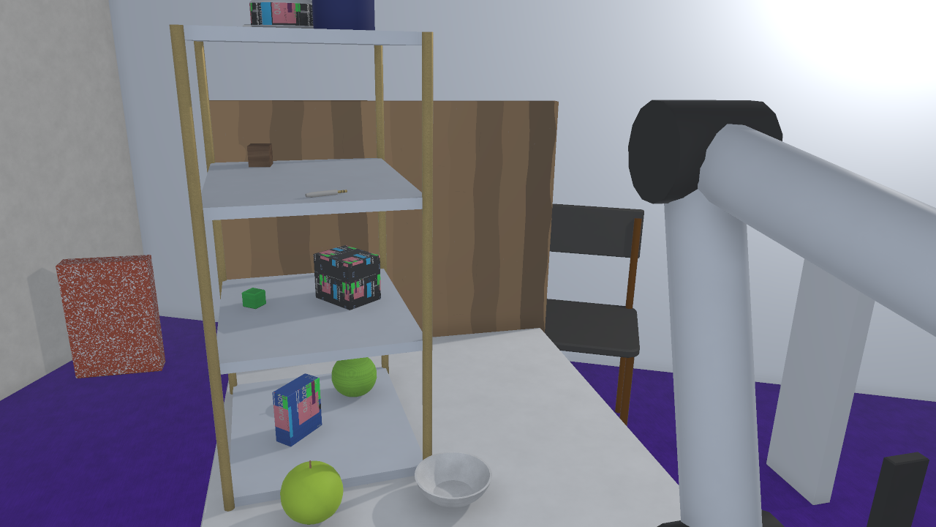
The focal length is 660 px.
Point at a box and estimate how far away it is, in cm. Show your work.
Location: (297, 409)
Edges: (295, 379), (300, 440)
Size in pixels = sqrt((300 - 295)^2 + (440 - 379)^2) = 61 px
Physical size: about 9.2 cm
Distance = focal length * physical size / size in pixels = 660 * 9.2 / 61 = 99.5 cm
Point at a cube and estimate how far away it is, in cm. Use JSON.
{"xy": [254, 298], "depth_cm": 96.7}
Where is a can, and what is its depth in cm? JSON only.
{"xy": [281, 13], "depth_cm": 78.2}
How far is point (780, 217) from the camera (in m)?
0.48
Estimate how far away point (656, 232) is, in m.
2.88
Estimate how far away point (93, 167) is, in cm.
308.5
